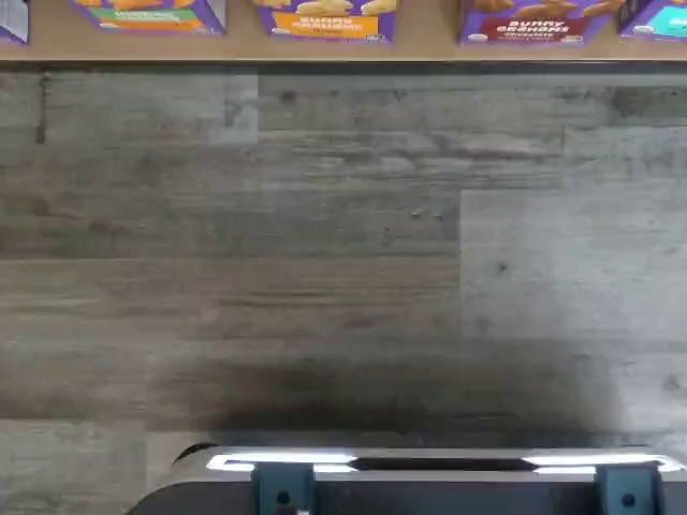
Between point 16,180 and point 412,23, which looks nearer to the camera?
point 412,23

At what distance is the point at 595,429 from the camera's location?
79.3 centimetres

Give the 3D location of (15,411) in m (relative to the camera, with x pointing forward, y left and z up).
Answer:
(0.810, 0.419, -0.177)

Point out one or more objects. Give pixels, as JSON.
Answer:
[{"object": "dark mount", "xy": [429, 484]}]

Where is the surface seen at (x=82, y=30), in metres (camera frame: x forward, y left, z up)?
(0.722, 0.300, 0.264)

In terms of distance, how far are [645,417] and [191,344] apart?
0.56m

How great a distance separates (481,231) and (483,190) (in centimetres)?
5.0

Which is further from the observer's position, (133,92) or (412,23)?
(133,92)

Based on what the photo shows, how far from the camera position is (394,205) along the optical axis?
31.24 inches

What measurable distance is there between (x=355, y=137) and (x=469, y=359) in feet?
1.00

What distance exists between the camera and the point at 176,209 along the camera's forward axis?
80.0 cm

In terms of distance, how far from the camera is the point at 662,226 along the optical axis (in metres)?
0.79

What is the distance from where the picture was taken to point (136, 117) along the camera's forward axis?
800 millimetres

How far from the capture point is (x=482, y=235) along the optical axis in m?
0.79

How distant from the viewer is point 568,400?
2.600 feet

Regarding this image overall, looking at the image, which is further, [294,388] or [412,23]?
[294,388]

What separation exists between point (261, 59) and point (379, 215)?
0.23m

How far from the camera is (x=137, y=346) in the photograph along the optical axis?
0.80 m
